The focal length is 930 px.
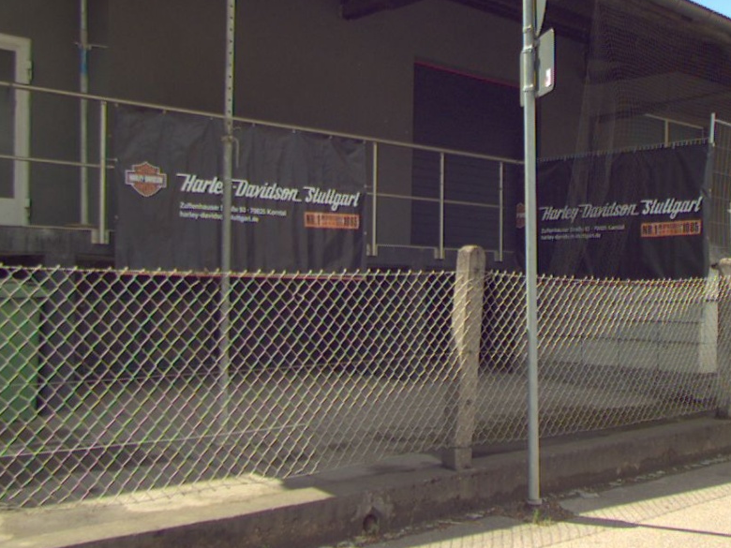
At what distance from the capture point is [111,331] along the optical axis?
9698 mm

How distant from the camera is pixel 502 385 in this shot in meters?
9.86

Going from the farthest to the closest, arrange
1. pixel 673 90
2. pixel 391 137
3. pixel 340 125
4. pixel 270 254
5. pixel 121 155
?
pixel 673 90 > pixel 340 125 > pixel 391 137 > pixel 270 254 > pixel 121 155

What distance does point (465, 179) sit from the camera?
1332 cm

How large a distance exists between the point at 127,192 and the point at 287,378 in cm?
296

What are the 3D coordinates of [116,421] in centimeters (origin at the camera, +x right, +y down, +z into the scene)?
(-192, 109, 723)

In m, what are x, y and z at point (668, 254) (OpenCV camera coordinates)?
(3.16, -0.20, 9.61)

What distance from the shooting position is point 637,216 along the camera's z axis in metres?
9.91

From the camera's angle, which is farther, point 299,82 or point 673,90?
point 673,90

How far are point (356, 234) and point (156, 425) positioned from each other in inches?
199

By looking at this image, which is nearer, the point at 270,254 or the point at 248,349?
the point at 270,254

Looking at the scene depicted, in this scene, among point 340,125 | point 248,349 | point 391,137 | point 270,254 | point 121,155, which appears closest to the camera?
point 121,155

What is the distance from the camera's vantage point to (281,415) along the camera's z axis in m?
7.69

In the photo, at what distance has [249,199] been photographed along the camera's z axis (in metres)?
8.67

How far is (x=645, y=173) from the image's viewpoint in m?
9.83

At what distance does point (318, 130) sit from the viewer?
920cm

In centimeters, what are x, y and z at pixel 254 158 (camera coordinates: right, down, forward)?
(-103, -104, 874)

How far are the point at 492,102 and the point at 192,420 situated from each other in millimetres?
7999

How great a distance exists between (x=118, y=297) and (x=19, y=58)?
253 cm

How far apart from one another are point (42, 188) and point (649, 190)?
634cm

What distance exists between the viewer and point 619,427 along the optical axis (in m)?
7.34

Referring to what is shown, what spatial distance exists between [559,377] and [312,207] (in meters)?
3.59

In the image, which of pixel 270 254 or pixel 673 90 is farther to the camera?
pixel 673 90
